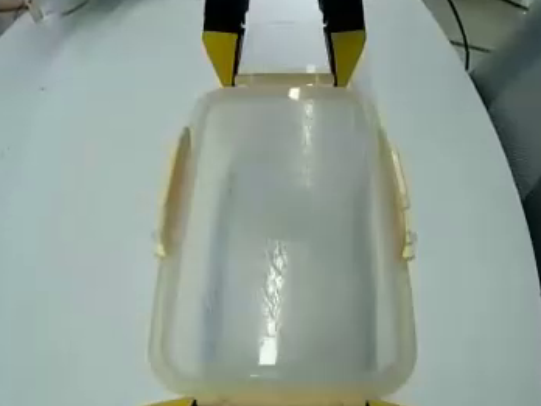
Question: How far back is point column 375, row 27 relative to the white table @ column 53, row 271, as seen by the camera?
A) 8 cm
B) 53 cm
C) 28 cm
D) 15 cm
Answer: D) 15 cm

Question: How far back is point column 87, row 19 relative to point column 160, row 148, as seen by the camera?
A) 72 cm
B) 42 cm
C) 24 cm
Answer: C) 24 cm

Question: How far back is point column 502, row 72 relative to point column 39, row 329, as seen by the camera?
A) 5 cm
B) 8 cm
Answer: B) 8 cm

Question: How far back is point column 432, row 223 relative to point column 411, row 403, as seen by the camera?
A) 13 cm
B) 2 cm
C) 7 cm
D) 4 cm
Answer: C) 7 cm

